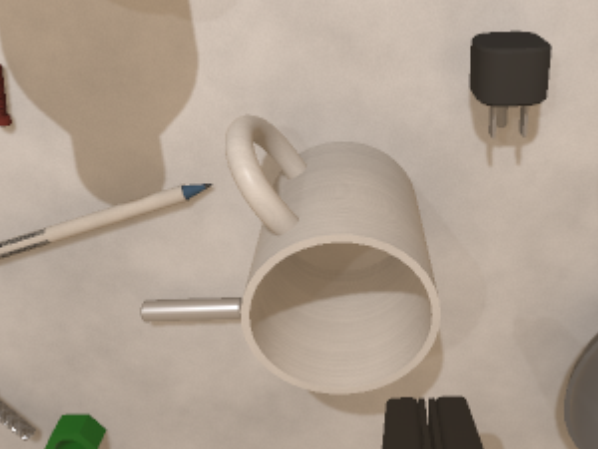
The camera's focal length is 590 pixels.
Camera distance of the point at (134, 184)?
0.281 m.
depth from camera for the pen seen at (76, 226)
0.285 m.
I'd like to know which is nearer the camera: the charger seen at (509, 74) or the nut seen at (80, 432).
The charger.
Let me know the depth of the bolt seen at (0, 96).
0.259 m.
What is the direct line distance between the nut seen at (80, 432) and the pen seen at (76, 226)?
0.128 m.
